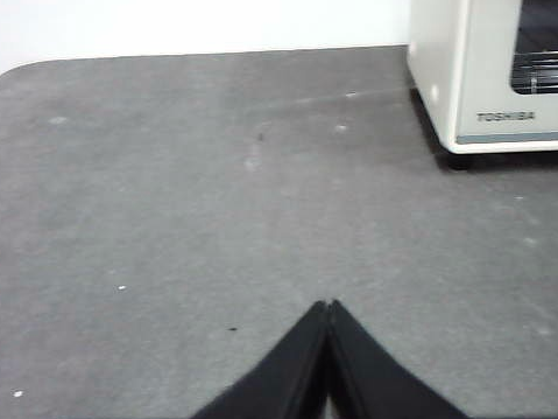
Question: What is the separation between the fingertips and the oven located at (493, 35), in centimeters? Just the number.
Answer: 29.2

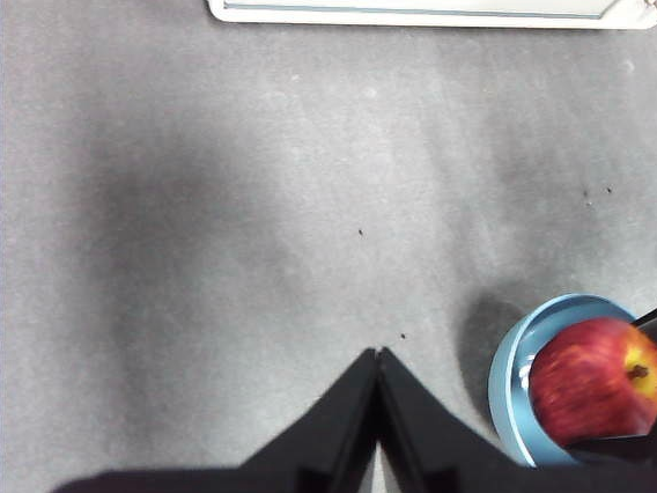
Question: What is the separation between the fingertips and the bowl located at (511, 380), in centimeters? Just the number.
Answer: 22.5

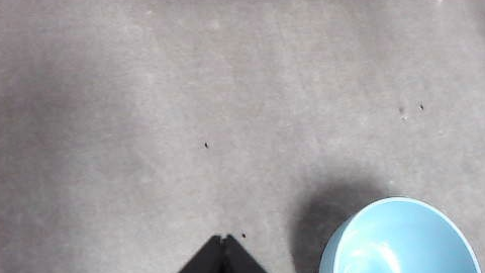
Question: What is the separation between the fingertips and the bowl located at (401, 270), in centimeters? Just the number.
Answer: 28.9

